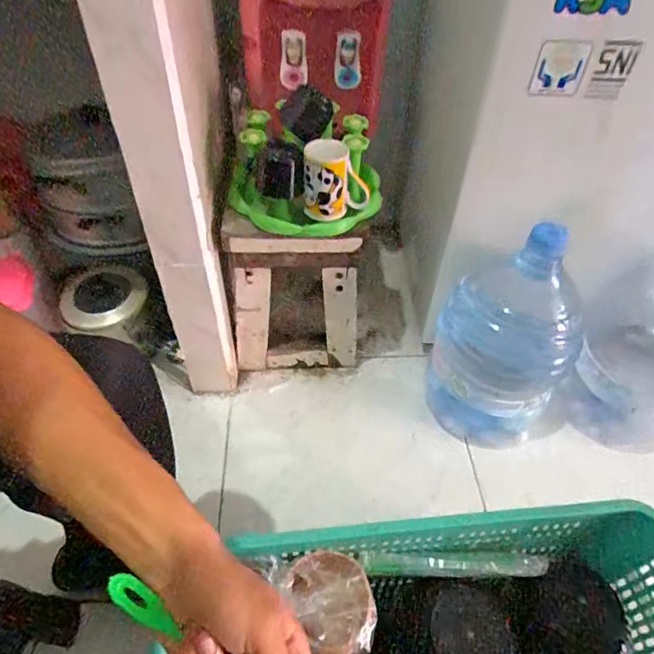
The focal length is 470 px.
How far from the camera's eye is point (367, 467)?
37.47 inches

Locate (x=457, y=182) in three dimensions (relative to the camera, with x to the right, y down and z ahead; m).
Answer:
(0.307, -0.341, 1.107)

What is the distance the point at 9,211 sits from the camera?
3.386 ft

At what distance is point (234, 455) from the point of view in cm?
96.1

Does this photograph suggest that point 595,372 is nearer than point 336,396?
Yes

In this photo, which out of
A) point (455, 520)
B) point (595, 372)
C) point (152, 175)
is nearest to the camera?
point (455, 520)

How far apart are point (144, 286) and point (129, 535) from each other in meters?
0.817

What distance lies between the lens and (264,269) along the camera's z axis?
2.796 ft

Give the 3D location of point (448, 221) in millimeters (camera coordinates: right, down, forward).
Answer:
(334, -289, 1297)

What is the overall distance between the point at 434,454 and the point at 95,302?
81.1 cm

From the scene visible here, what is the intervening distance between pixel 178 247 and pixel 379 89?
509 mm

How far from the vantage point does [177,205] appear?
70.8 centimetres

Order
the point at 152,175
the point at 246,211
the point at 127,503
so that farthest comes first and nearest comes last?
the point at 246,211, the point at 152,175, the point at 127,503

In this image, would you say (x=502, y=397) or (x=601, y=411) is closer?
(x=502, y=397)

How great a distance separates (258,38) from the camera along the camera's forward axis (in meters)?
0.868

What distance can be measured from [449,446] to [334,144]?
621mm

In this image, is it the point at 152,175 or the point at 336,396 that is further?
the point at 336,396

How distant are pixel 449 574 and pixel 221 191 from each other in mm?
671

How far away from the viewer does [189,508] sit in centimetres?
33.1

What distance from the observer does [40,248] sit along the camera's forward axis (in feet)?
3.462

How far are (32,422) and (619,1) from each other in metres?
0.839

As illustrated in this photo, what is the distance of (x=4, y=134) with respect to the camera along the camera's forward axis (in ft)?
3.167

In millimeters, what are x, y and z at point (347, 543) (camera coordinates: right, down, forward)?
(26, 270, 588)
